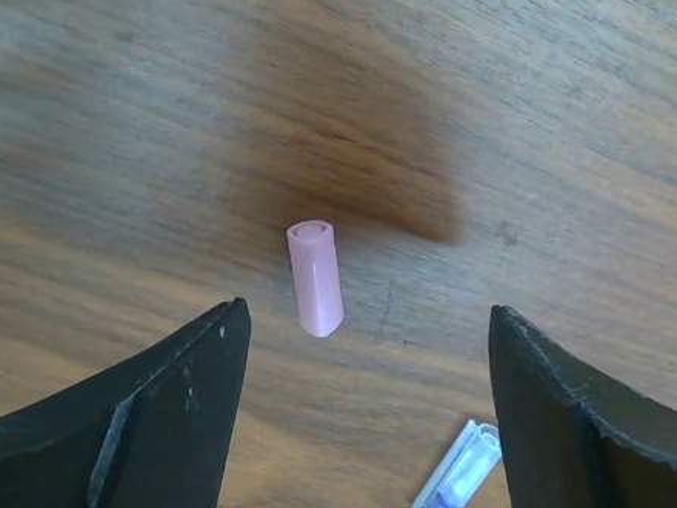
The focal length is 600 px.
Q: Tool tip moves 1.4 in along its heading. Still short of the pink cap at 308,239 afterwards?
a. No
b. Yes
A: a
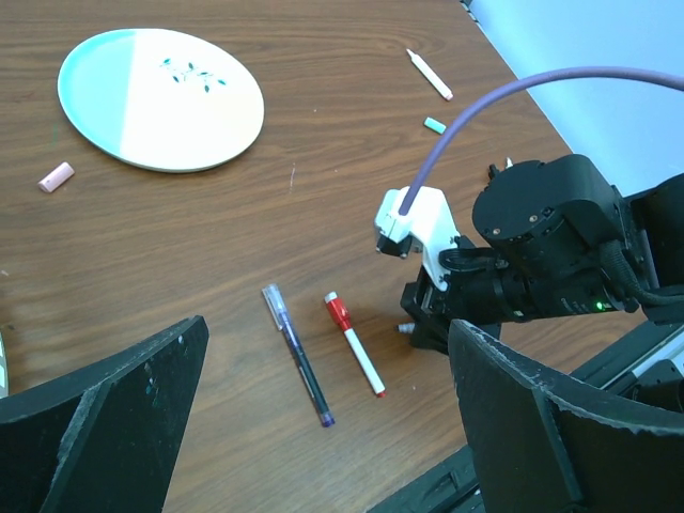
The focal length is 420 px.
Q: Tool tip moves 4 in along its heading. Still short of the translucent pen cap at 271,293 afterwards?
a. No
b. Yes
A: b
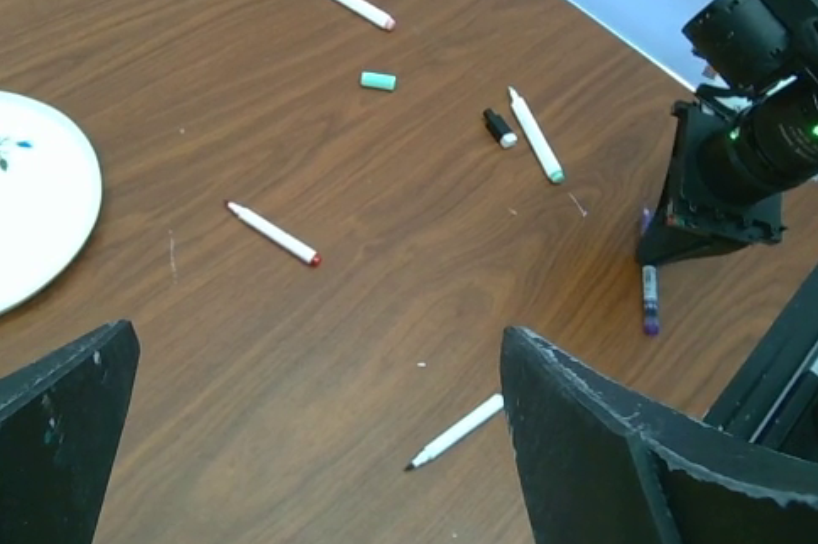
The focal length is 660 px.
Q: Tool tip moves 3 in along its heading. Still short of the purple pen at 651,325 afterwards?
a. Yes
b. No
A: a
